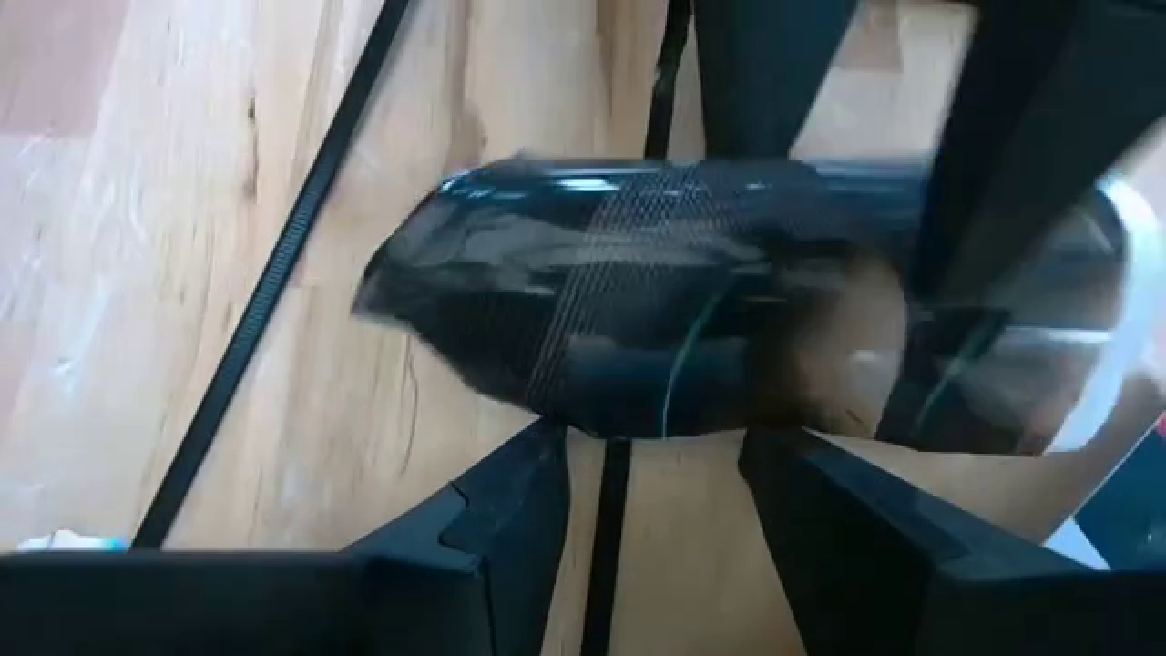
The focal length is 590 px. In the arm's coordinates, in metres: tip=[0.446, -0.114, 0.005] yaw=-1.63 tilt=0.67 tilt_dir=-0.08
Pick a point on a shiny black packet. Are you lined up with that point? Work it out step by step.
Shiny black packet: at (693, 310)
Spot straight below the gripper: (642, 436)
Error right in the image ~ 0.008 m
Error up in the image ~ 0.019 m
Image right, in the arm's axes = (cos(yaw), sin(yaw)) = (cos(-1.63), sin(-1.63)) = (-0.059, -0.998)
Image up, in the arm's axes = (-sin(yaw), cos(yaw)) = (0.998, -0.059)
Move = error right * image right + error up * image up = 0.008 * (-0.059, -0.998) + 0.019 * (0.998, -0.059) = (0.018, -0.009) m
New position = tip + move = (0.446, -0.114) + (0.018, -0.009) = (0.464, -0.123) m
Distance to move = sqrt(0.018**2 + (-0.009)**2) = 0.02012 m
Lined up (within 0.02 m)? 0.02012 >= 0.02, so no
